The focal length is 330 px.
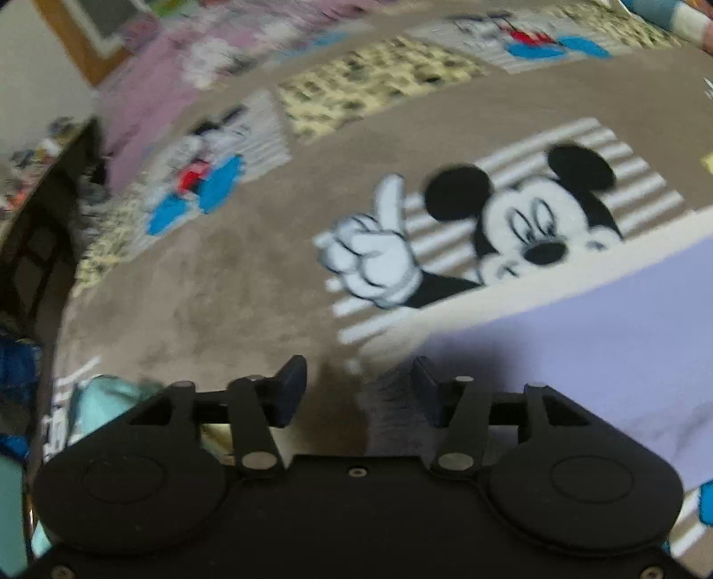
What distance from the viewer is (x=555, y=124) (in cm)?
25.3

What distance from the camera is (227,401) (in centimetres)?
8.5

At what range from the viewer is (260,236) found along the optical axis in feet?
0.991

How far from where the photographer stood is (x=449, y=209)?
0.242m

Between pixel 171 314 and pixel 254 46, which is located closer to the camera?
pixel 171 314

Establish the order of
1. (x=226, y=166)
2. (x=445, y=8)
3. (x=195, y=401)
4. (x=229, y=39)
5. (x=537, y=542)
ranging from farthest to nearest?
(x=229, y=39) → (x=445, y=8) → (x=226, y=166) → (x=195, y=401) → (x=537, y=542)

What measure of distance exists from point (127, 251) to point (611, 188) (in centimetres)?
59.1

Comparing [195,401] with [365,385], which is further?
[365,385]

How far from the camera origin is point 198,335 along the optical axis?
26.1 cm

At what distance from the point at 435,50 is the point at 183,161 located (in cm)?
47.5

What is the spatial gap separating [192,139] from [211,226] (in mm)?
362

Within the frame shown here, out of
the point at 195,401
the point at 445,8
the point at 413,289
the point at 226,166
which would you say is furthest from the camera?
the point at 445,8

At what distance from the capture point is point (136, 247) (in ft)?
1.328

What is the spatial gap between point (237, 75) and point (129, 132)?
0.482m

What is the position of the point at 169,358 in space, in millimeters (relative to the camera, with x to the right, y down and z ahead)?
(-169, 65, 258)

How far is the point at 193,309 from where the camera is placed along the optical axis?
280 mm

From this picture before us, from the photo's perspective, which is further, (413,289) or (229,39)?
(229,39)

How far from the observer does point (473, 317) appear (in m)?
0.190

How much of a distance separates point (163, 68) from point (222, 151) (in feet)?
2.490

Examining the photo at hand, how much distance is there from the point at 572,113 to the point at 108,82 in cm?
159.5

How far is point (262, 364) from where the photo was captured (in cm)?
22.3

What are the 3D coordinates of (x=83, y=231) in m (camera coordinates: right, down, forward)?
(-1.138, -0.229, 1.013)

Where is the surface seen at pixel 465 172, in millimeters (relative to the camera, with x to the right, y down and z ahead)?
(90, -96, 257)
